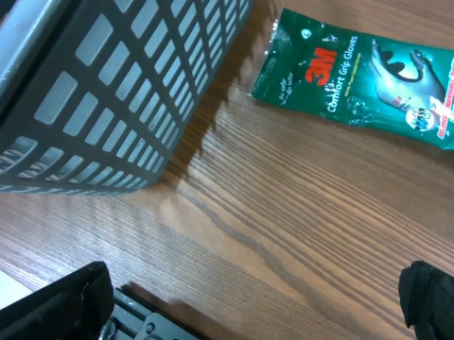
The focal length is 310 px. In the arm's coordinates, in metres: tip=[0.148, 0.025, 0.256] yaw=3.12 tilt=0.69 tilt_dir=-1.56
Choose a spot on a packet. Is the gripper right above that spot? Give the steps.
Packet: at (428, 93)
Going straight down, the gripper lands at: (265, 254)
Offset right in the picture ≈ 0.197 m
Offset up in the picture ≈ 0.191 m
Picture right, in the arm's axes = (cos(yaw), sin(yaw)) = (cos(3.12), sin(3.12)) = (-1.000, 0.022)
Picture up, in the arm's axes = (-sin(yaw), cos(yaw)) = (-0.022, -1.000)
Move = offset right * picture right + offset up * picture up = 0.197 * (-1.000, 0.022) + 0.191 * (-0.022, -1.000) = (-0.201, -0.187) m
New position = tip + move = (0.148, 0.025) + (-0.201, -0.187) = (-0.053, -0.162) m
Distance to move = sqrt((-0.201)^2 + (-0.187)^2) = 0.275 m
Lined up (within 0.02 m)? 0.275 >= 0.02, so no
